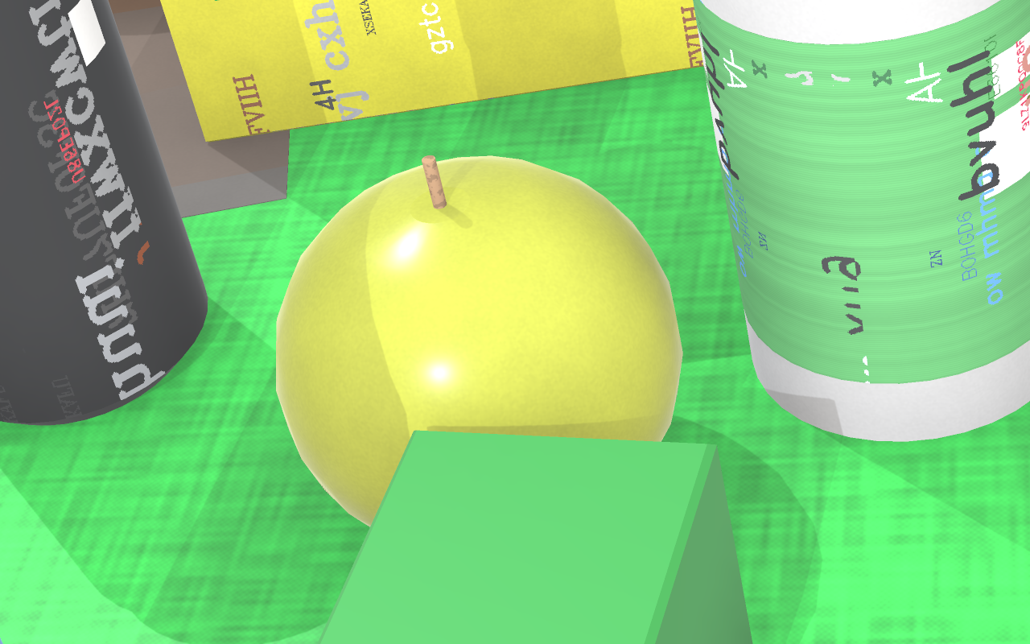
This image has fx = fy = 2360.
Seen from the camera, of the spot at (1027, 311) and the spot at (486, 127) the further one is the spot at (486, 127).
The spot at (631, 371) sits 425 millimetres from the camera.
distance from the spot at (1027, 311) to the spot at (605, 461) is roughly 105 millimetres
